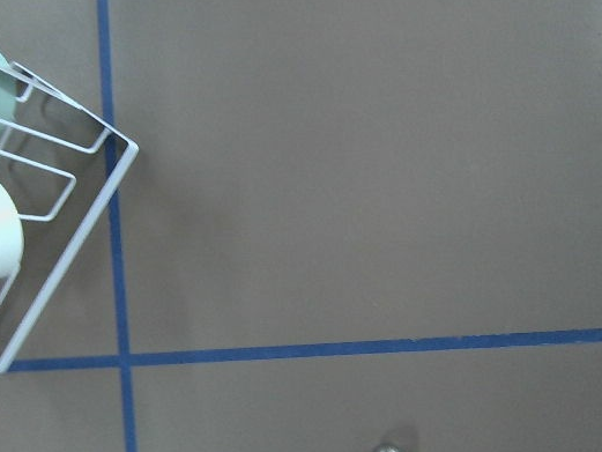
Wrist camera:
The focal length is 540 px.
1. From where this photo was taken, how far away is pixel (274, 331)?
It's roughly 42.2 centimetres from the lens.
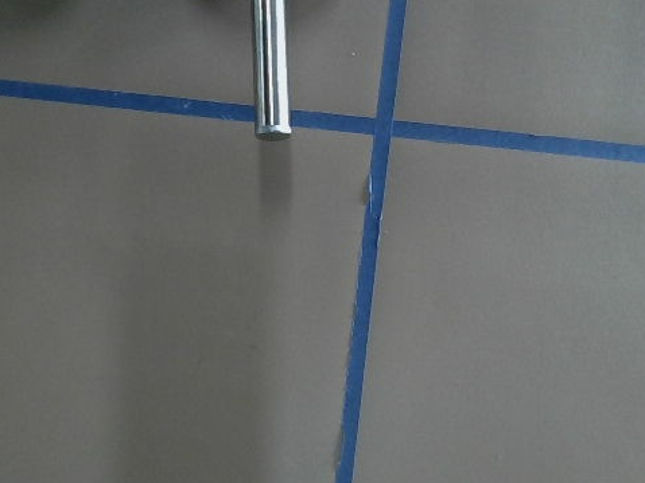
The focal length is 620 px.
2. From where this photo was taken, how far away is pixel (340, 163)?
It's roughly 36.6 centimetres from the lens.
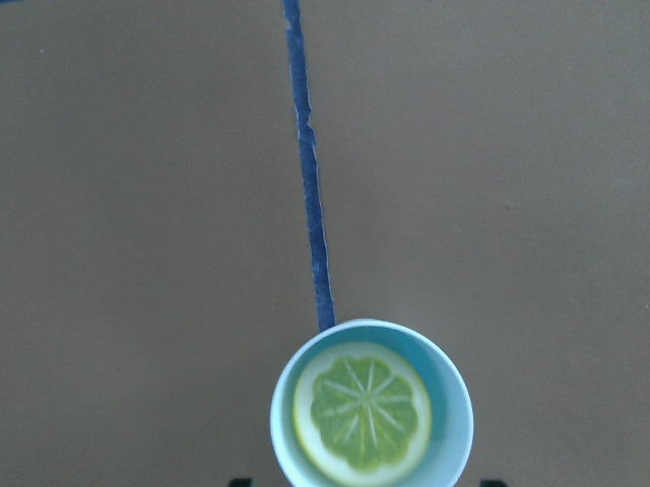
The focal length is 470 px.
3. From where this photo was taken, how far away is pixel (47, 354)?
It's roughly 27.2 centimetres from the lens.
